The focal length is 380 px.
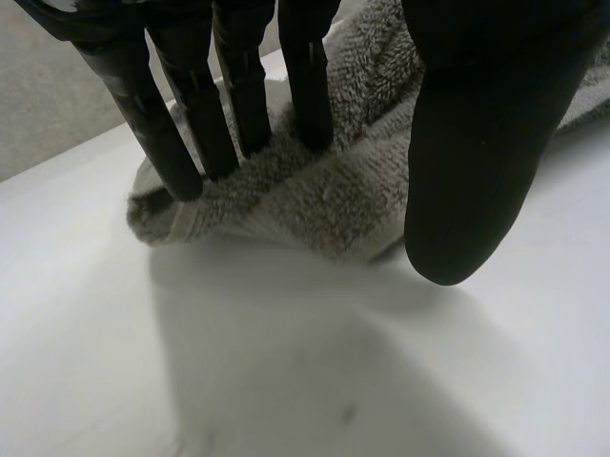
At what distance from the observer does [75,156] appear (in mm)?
512

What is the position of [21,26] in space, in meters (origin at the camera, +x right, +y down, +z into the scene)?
(-0.368, -0.266, 0.481)

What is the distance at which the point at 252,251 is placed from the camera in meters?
0.312

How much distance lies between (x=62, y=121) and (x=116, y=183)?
19.6 cm

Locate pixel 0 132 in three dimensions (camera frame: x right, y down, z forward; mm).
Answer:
(-423, -137, 514)

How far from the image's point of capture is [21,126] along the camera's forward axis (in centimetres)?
52.1

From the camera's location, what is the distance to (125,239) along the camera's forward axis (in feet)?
1.174

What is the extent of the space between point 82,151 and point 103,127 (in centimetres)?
6.4

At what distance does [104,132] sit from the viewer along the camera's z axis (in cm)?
55.9

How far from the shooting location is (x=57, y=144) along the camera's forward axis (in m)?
0.548

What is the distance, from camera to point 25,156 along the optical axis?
1.758 ft

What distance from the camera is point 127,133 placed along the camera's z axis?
53.6 centimetres

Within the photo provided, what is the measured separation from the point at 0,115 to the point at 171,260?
1.295ft

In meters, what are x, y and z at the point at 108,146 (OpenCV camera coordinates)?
(-0.275, -0.119, 0.517)

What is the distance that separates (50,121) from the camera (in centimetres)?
53.4
